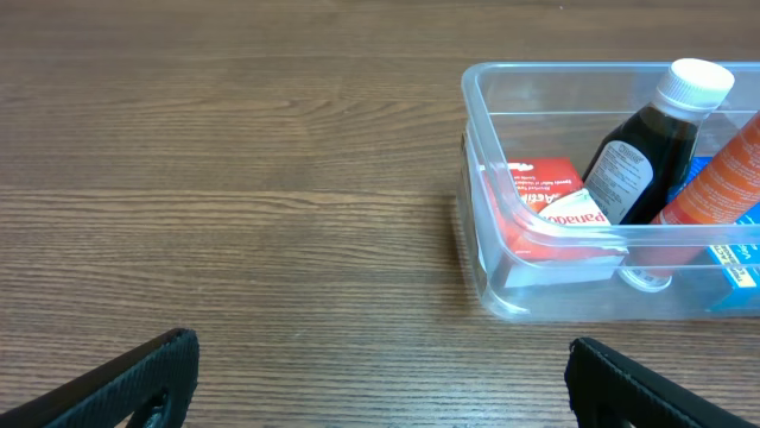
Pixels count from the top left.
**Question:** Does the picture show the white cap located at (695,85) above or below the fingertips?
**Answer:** Above

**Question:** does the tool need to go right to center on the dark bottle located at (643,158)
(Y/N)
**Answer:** Y

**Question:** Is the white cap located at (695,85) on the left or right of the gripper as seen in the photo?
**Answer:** Right

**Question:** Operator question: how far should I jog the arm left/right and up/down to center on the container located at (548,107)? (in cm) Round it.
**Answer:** Right by 11 cm and up by 2 cm

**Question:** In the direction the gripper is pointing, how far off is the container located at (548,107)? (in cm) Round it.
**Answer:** 19 cm

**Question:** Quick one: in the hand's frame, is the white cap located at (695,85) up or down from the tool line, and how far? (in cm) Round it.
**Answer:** Up by 5 cm

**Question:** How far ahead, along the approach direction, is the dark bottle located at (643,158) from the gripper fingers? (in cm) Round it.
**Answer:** 15 cm

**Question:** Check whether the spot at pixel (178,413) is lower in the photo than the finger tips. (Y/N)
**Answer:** Y

